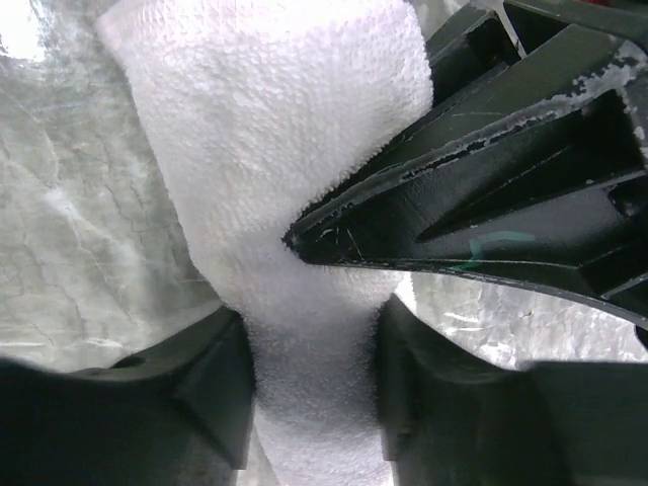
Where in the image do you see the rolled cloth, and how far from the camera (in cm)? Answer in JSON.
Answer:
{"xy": [284, 152], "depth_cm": 9.5}

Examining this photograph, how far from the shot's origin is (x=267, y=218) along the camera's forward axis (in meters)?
0.103

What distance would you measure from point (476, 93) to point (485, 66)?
1.54 inches

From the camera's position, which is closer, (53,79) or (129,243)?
(53,79)

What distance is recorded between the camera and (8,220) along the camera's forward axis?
11.8cm

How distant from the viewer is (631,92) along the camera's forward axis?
0.064 meters

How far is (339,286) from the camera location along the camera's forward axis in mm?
114

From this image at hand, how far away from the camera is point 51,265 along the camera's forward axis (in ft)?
0.413

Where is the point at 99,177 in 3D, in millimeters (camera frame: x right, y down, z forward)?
(-72, -20, 123)

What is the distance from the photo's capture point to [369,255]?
0.348 feet

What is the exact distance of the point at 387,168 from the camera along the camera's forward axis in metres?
0.090

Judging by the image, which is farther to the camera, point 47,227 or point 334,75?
point 47,227

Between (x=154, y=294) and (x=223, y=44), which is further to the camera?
(x=154, y=294)

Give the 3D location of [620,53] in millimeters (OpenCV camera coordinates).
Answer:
(46, -30, 62)

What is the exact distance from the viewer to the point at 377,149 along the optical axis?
0.099 meters

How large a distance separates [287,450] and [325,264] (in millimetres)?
80

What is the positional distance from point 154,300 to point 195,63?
0.291 feet

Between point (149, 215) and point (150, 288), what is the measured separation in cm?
2.7
